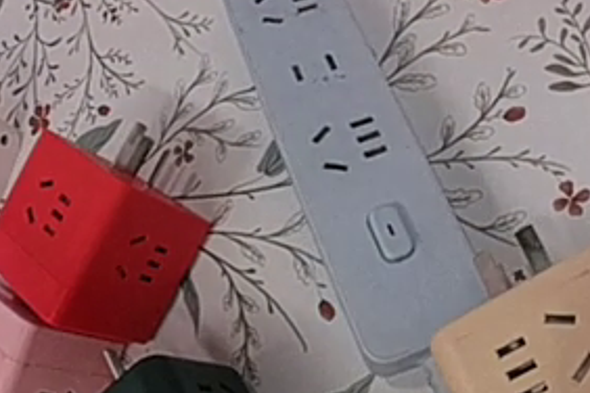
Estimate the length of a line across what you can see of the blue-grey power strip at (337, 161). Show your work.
Real size ≈ 4.1 cm
Edge pixels: (293, 179), (410, 133)
Apparent size = √((410 - 293)² + (179 - 133)²) = 126 px
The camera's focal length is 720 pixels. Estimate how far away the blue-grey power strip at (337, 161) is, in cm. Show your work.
Depth = focal length × real size / apparent size = 720 × 4.1 / 126 = 23.4 cm
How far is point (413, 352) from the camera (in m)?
0.200
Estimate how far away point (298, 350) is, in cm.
25.8
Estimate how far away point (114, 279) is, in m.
0.248
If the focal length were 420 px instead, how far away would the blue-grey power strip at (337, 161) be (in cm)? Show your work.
Depth = focal length × real size / apparent size = 420 × 4.1 / 126 = 13.7 cm
